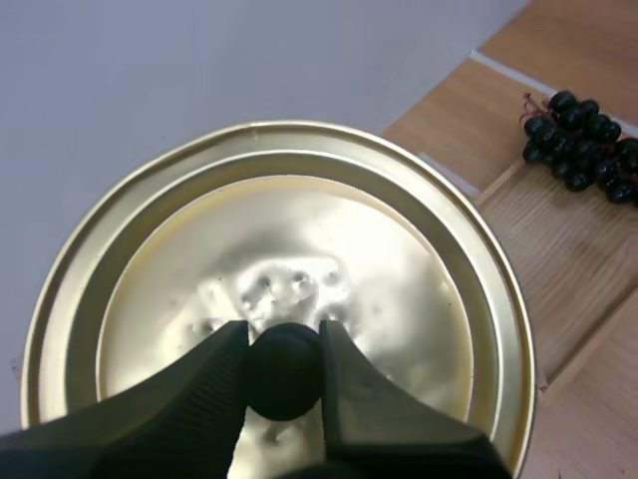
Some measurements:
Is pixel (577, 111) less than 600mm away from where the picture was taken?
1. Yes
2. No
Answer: 1
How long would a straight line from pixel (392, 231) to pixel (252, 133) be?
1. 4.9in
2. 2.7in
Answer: 2
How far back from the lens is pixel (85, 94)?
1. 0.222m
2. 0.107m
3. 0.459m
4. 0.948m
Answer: 1
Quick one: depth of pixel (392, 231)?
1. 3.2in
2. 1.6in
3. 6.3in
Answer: 3
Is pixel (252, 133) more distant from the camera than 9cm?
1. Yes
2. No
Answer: 1
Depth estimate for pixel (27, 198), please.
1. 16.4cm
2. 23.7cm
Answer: 2
